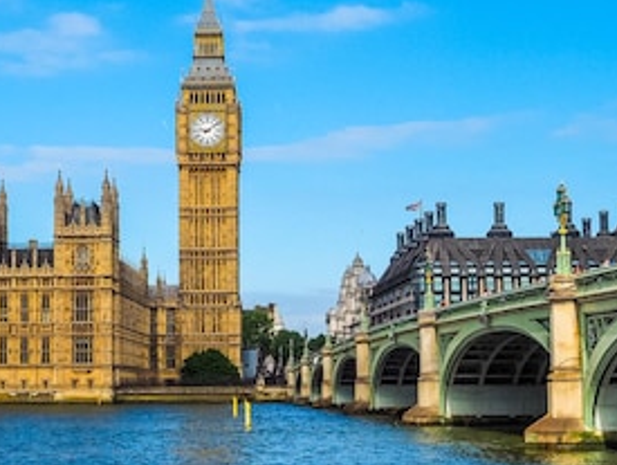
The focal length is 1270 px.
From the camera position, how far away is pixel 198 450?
199 feet

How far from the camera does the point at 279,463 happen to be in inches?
2054

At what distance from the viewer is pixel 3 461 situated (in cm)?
5209

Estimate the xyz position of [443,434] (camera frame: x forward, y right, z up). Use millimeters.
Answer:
(69721, 7313, -11047)

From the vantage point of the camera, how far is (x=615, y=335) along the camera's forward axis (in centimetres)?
4707

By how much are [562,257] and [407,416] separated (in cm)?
2859

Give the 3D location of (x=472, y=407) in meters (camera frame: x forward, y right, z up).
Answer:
(79.38, 10.10, -10.88)

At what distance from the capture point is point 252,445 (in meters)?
65.0

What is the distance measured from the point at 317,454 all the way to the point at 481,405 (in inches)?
957

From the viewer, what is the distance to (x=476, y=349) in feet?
244

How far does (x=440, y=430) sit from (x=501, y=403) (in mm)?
6727

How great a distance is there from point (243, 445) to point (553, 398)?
62.8 ft

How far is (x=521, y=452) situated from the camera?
175 feet

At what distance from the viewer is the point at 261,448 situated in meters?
63.2

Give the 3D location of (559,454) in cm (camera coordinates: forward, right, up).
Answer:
(5079, 988, -880)

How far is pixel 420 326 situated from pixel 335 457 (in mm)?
24152

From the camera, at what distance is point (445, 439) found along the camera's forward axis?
215ft
